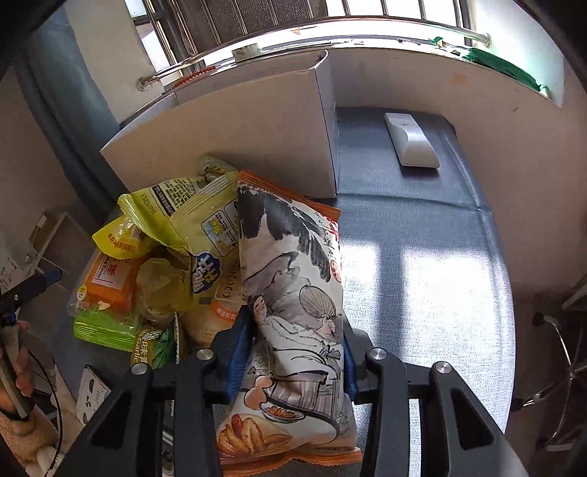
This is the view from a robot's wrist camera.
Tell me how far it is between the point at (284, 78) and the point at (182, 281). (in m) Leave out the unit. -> 0.154
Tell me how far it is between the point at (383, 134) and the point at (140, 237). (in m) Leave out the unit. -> 0.303
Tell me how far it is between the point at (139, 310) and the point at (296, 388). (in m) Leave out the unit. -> 0.135
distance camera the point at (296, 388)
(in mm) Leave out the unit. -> 65
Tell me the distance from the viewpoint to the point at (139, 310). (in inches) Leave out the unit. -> 5.4
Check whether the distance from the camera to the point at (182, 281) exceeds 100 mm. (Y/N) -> Y.
